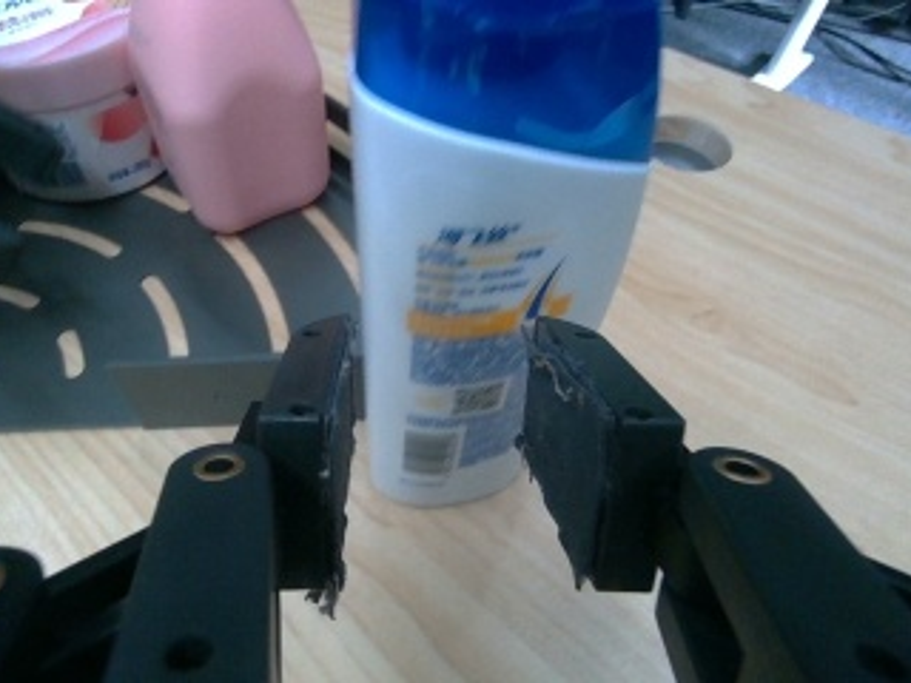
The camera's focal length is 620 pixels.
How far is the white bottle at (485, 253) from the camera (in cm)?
12.5
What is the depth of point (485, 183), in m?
0.10
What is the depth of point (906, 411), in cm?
22.7
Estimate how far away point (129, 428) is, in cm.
22.6
